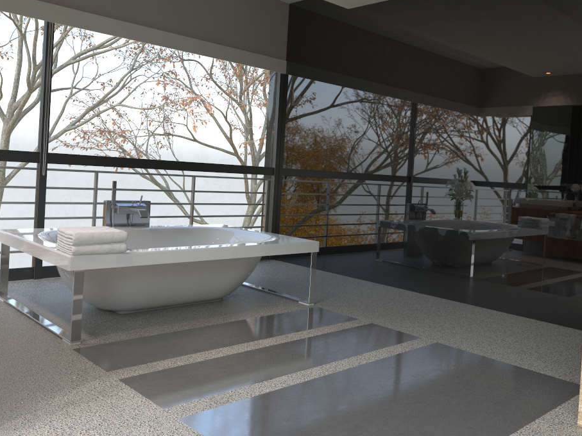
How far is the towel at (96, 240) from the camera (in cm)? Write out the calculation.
Endpoints: (56, 241), (126, 239)
Real size ≈ 41.4 cm
Apparent size = √((126 − 56)² + (241 − 239)²) = 70 px
Focal length ≈ 570 px
Depth = focal length × real size / apparent size = 570 × 41.4 / 70 = 337.1 cm
